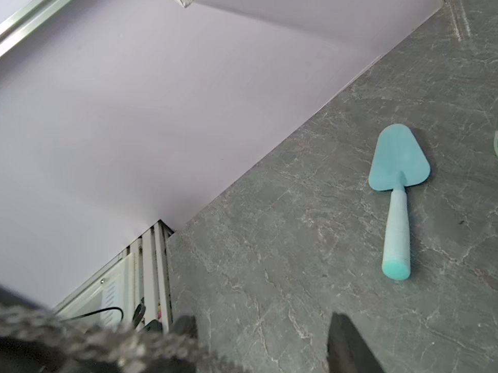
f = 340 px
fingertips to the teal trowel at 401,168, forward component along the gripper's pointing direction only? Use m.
The teal trowel at 401,168: 0.302 meters.
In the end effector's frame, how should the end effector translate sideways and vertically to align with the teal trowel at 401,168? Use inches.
It's 6.8 inches to the right and 5.0 inches down.
